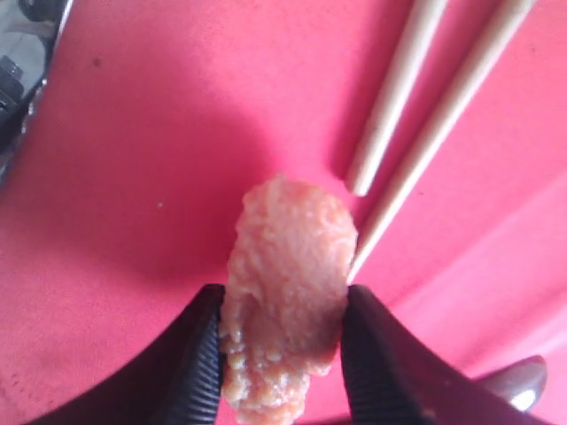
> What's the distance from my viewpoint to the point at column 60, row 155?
3.9 in.
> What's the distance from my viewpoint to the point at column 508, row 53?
4.4 in.
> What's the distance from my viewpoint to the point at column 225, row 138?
4.2 in.
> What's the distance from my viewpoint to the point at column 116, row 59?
3.6 in.
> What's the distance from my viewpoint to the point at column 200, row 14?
3.6 in.
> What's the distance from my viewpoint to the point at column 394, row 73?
4.2 in.
